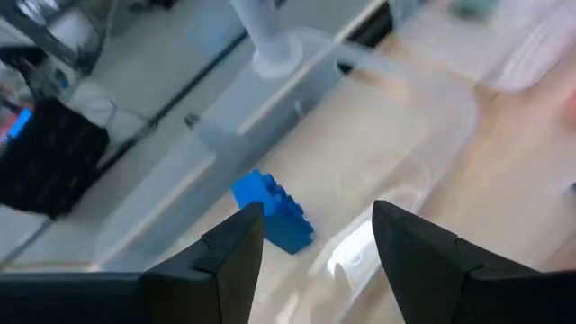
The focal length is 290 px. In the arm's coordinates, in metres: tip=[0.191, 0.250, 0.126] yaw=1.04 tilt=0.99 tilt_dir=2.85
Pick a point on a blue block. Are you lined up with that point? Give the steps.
Blue block: at (289, 229)
Going straight down, the gripper lands at: (362, 280)
Gap right in the picture: about -0.036 m
Gap up in the picture: about 0.024 m
Picture right, in the arm's axes = (cos(yaw), sin(yaw)) = (cos(1.04), sin(1.04)) = (0.506, 0.862)
Picture up, in the arm's axes = (-sin(yaw), cos(yaw)) = (-0.862, 0.506)
Move = gap right * picture right + gap up * picture up = -0.036 * (0.506, 0.862) + 0.024 * (-0.862, 0.506) = (-0.039, -0.019) m
New position = tip + move = (0.191, 0.250) + (-0.039, -0.019) = (0.152, 0.231) m
Distance to move = sqrt((-0.039)^2 + (-0.019)^2) = 0.043 m
Lined up (within 0.02 m)? 0.043 >= 0.02, so no
